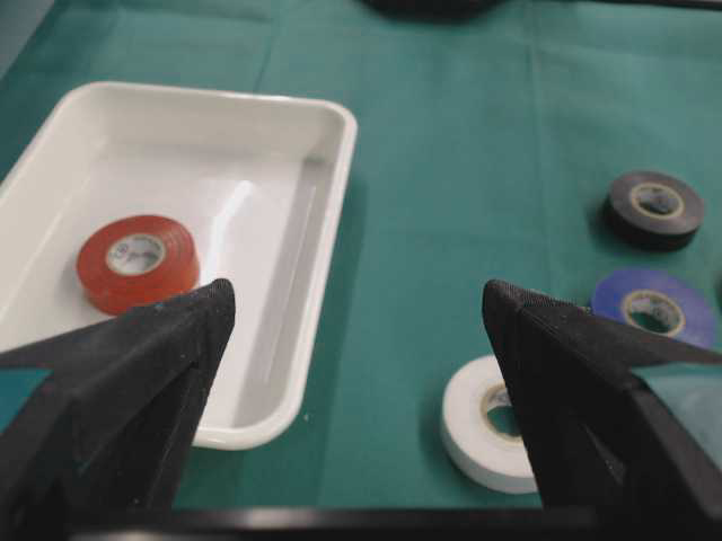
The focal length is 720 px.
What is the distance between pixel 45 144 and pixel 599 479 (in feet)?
1.562

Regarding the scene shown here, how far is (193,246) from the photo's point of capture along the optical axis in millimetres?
465

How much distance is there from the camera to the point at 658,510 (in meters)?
0.086

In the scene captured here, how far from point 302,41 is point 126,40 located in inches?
6.49

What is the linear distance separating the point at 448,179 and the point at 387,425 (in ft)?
0.713

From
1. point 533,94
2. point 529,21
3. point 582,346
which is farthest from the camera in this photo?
point 529,21

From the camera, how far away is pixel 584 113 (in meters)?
0.608

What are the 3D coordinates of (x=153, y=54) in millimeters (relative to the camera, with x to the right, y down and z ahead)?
(-179, -193, 655)

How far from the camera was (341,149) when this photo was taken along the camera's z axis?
0.505 metres

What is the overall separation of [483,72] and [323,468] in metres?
0.409

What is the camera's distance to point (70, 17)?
69.8 centimetres

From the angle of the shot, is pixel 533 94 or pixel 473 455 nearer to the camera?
pixel 473 455

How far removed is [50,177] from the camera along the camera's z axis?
507 millimetres

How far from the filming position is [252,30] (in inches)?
27.05

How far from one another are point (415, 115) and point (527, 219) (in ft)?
0.470

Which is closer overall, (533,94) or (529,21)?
(533,94)

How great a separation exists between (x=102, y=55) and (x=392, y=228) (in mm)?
337

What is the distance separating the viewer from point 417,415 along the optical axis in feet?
1.336

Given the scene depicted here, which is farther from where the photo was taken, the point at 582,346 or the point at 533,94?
the point at 533,94

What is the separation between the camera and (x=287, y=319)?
1.468 feet

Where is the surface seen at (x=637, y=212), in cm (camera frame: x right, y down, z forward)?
(20.1, -3.7, 49.9)

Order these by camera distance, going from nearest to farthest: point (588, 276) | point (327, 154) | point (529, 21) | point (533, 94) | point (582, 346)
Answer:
point (582, 346) → point (588, 276) → point (327, 154) → point (533, 94) → point (529, 21)

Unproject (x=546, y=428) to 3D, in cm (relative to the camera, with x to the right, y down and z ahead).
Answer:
(3.6, 3.0, 13.2)
